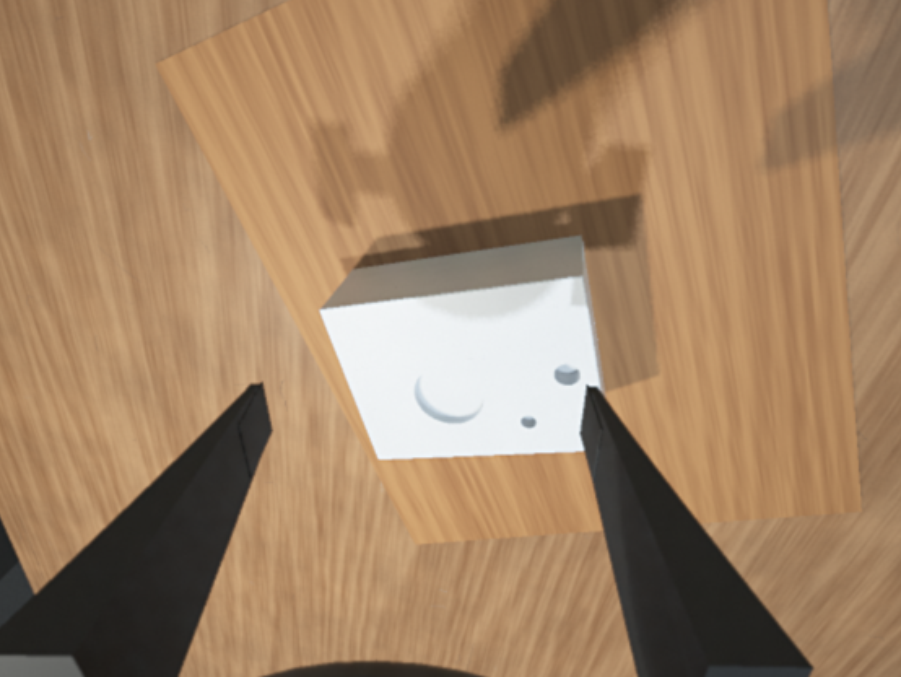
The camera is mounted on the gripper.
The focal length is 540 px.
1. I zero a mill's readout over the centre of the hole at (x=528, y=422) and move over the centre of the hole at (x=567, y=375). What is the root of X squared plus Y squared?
3.1 cm
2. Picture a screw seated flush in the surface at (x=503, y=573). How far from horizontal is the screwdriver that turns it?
90 deg
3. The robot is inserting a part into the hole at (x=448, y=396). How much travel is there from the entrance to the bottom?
0.4 cm
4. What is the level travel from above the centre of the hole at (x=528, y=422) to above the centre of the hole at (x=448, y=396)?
3.7 cm
